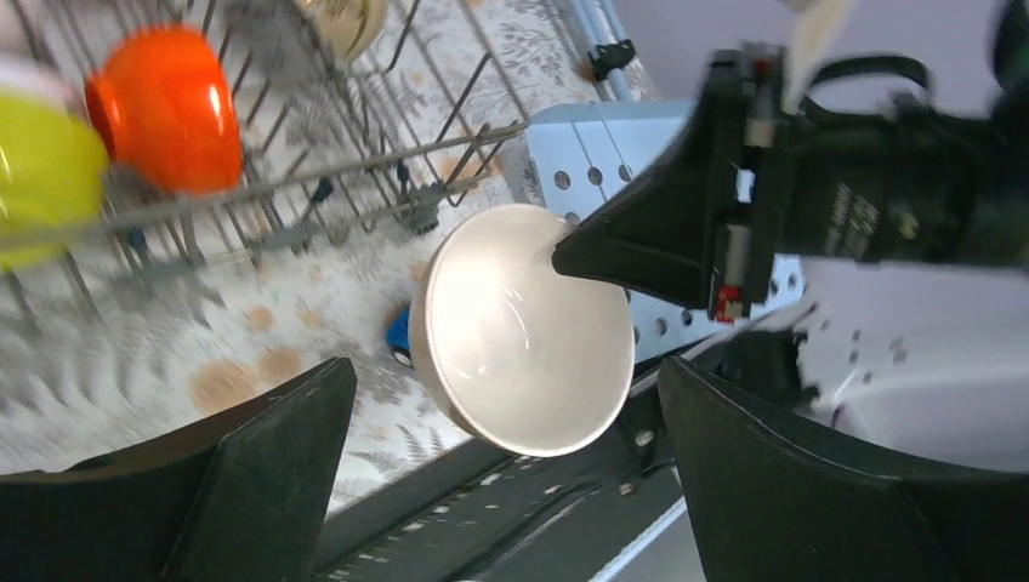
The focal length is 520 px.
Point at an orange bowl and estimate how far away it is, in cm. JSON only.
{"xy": [159, 93], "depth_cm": 30.0}
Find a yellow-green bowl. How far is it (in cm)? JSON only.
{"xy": [55, 163], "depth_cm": 26.9}
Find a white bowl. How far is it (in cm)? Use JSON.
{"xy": [523, 342], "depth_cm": 28.5}
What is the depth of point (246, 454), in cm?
8.8
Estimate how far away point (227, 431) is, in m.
0.089
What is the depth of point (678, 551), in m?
0.496
